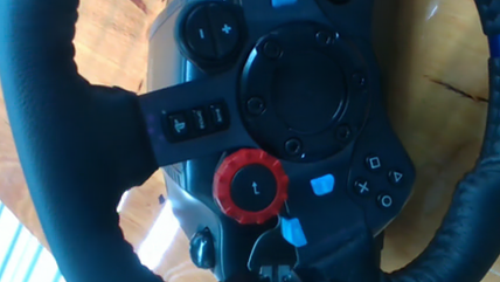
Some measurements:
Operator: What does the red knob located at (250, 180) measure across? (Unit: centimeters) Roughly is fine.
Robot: Roughly 4 cm.
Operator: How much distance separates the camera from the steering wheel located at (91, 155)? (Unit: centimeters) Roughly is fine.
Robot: 22 cm or so.
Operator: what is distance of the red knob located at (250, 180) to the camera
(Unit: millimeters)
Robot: 246 mm.
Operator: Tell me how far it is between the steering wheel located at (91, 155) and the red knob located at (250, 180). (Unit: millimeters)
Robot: The distance is about 71 mm.
